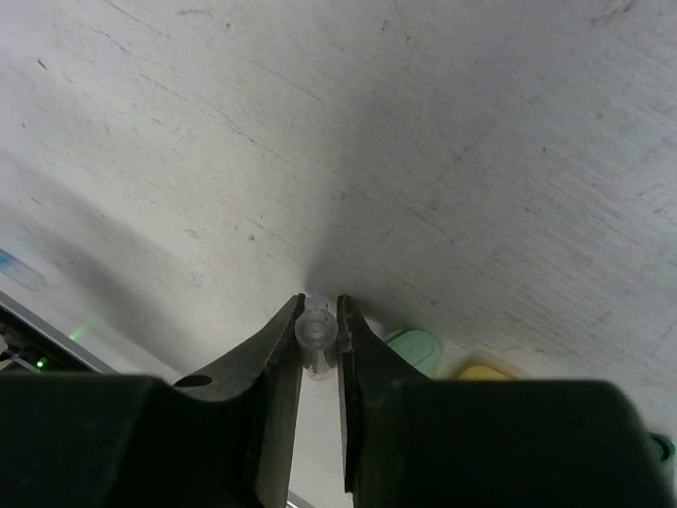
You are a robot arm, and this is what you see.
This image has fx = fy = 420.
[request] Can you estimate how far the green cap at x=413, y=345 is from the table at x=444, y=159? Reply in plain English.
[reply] Straight-line distance, the table at x=444, y=159 to the green cap at x=413, y=345: 2.7in.
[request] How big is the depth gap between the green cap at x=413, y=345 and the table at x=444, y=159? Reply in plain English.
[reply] The difference in camera distance, the green cap at x=413, y=345 minus the table at x=444, y=159, is 1.7in.
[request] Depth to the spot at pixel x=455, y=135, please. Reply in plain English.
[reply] By my estimate, the spot at pixel x=455, y=135 is 3.7in from the camera.
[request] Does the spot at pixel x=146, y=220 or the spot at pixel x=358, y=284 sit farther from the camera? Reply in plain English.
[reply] Ranking the spot at pixel x=146, y=220 and the spot at pixel x=358, y=284 by depth, the farther comes out as the spot at pixel x=146, y=220.
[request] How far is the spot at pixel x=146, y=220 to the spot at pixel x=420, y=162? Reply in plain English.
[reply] The straight-line distance between the spot at pixel x=146, y=220 and the spot at pixel x=420, y=162 is 5.0in.
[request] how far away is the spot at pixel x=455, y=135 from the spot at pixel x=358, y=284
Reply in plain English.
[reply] As the crow flies, the spot at pixel x=358, y=284 to the spot at pixel x=455, y=135 is 2.4in.
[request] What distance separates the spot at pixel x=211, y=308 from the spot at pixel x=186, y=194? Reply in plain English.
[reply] The vector from the spot at pixel x=211, y=308 to the spot at pixel x=186, y=194 has a length of 2.6in.
